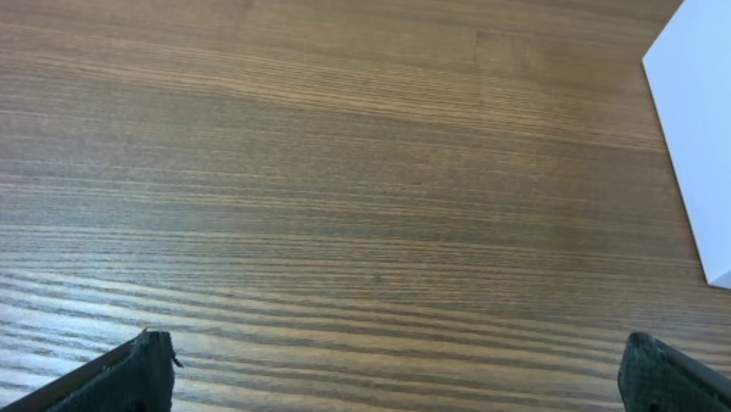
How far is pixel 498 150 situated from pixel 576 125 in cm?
6.3

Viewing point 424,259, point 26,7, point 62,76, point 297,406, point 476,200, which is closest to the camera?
point 297,406

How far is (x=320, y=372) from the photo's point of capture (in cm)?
19.3

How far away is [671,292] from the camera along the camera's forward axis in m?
0.228

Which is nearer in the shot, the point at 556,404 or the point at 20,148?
the point at 556,404

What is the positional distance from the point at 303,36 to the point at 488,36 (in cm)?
13.3

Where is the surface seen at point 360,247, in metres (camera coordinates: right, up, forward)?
(-0.002, -0.020, 0.227)

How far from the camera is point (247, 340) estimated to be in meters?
0.198

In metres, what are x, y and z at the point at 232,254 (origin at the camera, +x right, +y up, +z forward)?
(-0.060, -0.022, 0.219)

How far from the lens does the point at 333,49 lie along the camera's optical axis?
0.306 meters

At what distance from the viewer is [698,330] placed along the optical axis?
21.8cm

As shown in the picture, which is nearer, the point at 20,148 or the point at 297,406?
the point at 297,406

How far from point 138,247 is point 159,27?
0.158 m

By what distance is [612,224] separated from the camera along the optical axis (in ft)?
0.815

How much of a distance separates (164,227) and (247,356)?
0.074 meters

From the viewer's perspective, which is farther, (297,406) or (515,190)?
(515,190)

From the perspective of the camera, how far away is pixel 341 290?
0.702ft

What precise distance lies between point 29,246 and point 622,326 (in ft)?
0.894

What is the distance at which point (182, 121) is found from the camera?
0.853 feet

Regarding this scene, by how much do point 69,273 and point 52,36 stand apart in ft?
0.535

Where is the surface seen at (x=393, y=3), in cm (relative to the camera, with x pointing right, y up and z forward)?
(2.1, 15.1, 34.1)

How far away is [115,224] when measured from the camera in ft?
0.728

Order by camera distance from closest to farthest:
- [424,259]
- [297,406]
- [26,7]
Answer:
[297,406]
[424,259]
[26,7]
